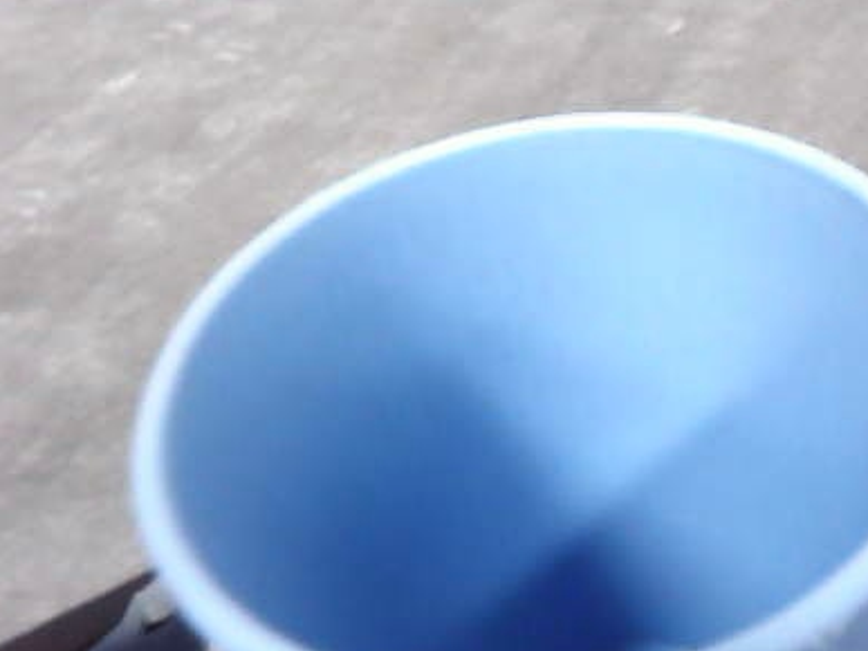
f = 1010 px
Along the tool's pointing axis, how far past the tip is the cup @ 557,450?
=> 26 millimeters
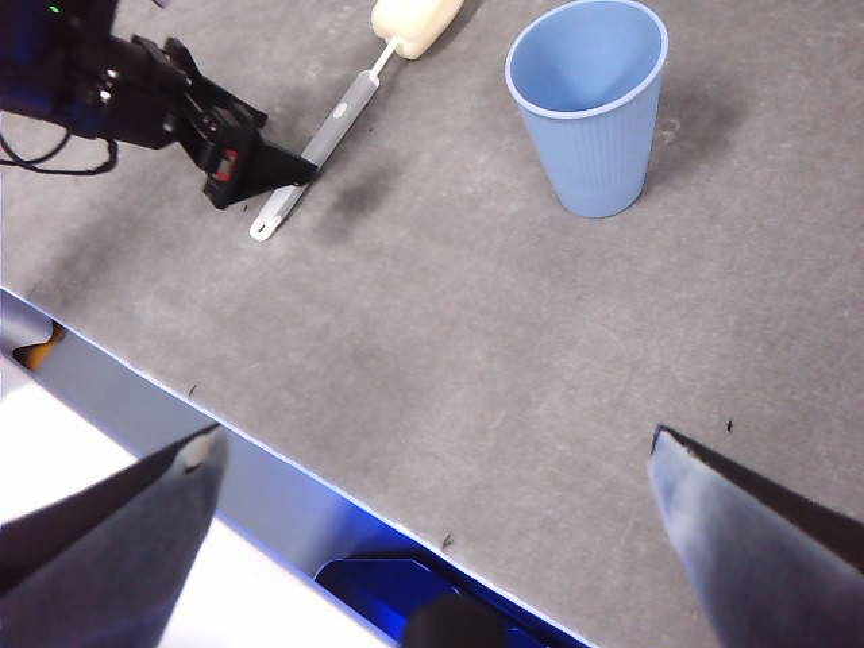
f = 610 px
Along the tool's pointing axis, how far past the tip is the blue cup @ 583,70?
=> 273 millimeters
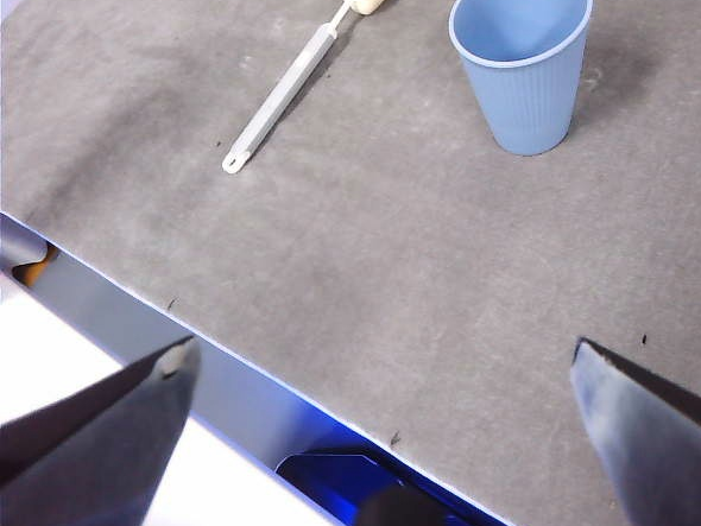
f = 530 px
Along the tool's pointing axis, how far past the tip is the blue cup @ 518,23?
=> 273 millimeters
